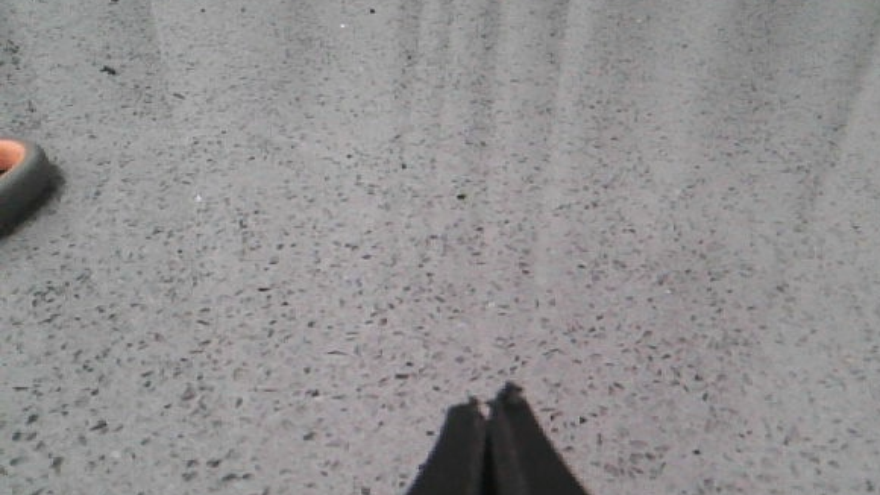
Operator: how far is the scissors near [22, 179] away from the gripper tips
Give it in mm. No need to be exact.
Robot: 187
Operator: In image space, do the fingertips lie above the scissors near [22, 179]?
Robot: no
